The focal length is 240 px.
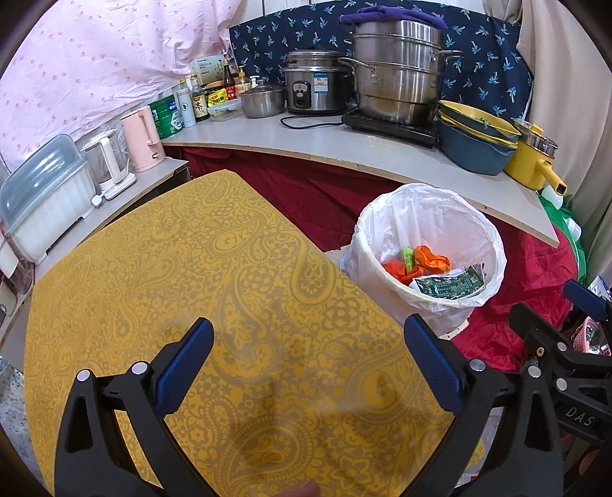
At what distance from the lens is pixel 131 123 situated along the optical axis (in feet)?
1.899

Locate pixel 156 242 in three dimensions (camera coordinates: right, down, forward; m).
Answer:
(-0.272, -0.010, 0.364)

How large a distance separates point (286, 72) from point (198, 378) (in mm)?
920

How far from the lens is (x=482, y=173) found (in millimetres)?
447

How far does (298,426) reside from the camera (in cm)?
17.3

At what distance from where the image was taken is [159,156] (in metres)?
0.739

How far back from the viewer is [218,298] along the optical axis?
0.279 m

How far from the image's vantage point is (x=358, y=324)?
24.7cm

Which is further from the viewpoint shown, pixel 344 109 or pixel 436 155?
pixel 344 109

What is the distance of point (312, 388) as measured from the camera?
0.201m

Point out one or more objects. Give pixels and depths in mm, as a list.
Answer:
- yellow tabletop [172, 267]: 318 mm

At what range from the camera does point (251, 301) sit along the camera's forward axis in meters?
0.275

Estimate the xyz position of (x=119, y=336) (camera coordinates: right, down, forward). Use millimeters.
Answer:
(-261, 123, 234)

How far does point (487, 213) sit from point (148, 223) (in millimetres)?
685

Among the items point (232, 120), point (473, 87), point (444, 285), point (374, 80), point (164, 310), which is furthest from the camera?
point (232, 120)

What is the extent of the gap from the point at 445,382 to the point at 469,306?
22.0 cm

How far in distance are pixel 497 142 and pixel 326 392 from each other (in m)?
0.575

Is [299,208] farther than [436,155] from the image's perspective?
Yes
